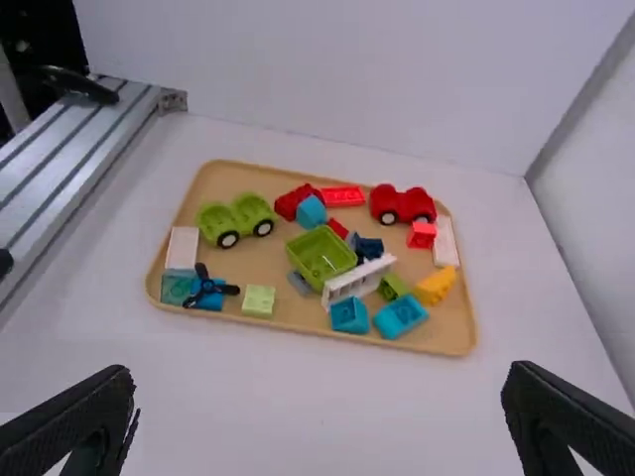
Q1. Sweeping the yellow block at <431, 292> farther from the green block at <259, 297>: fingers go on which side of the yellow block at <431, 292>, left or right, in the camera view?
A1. left

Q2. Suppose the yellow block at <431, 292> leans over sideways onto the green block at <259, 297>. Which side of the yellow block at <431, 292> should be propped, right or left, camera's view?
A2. left

